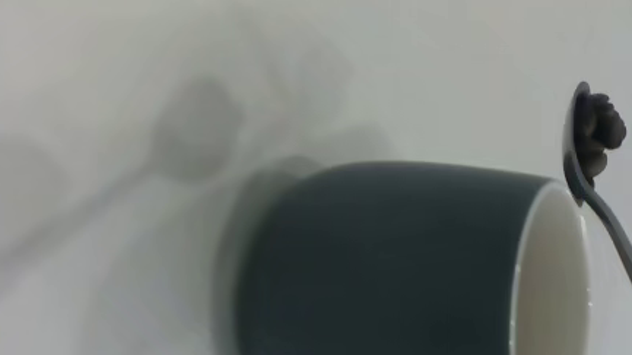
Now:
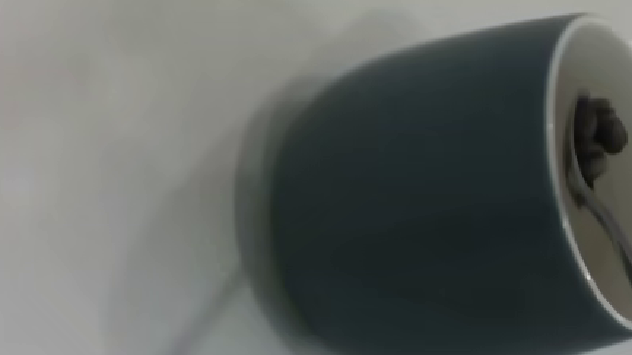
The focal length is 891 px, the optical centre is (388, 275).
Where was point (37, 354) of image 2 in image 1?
[52, 303]
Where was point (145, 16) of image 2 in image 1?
[222, 58]
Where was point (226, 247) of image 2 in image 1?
[219, 272]
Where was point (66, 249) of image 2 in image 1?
[103, 222]
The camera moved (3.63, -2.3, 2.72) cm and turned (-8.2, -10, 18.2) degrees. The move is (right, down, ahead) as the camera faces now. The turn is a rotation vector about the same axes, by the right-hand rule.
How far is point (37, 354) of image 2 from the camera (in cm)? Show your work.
In image 1: (52, 303)
Lens distortion: small
Corrected for the turn = (52, 303) rotated by (8.2, 10, -18.2) degrees = (223, 254)
Disparity in x = 223 - 37 = 186 px
Pixels from centre = 223 - 388 = -165 px
Depth = (focal length * move right - pixels from centre * move ahead) / disparity = (891 * 3.63 - (-165) * 2.72) / 186 = (3234.33 - (-448.8)) / 186 = 3683.13 / 186 = 19.8 cm
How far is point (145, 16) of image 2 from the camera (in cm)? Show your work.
In image 1: (222, 58)
Lens distortion: small
Corrected for the turn = (222, 58) rotated by (8.2, 10, -18.2) degrees = (293, -33)
Disparity in x = 293 - 145 = 148 px
Pixels from centre = 293 - 388 = -95 px
Depth = (focal length * move right - pixels from centre * move ahead) / disparity = (891 * 3.63 - (-95) * 2.72) / 148 = (3234.33 - (-258.4)) / 148 = 3492.73 / 148 = 23.6 cm
